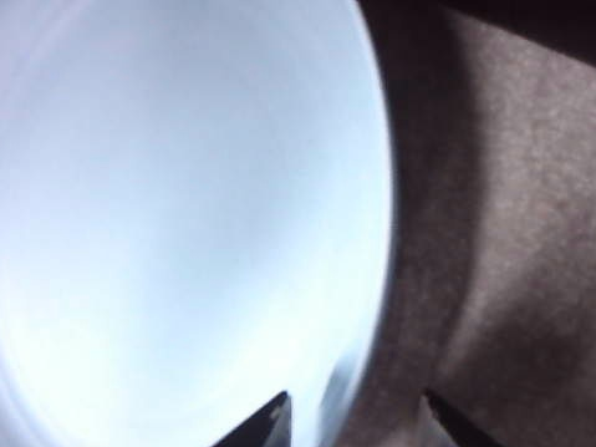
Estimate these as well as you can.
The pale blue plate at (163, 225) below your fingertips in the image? no
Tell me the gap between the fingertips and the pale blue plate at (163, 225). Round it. 8 cm
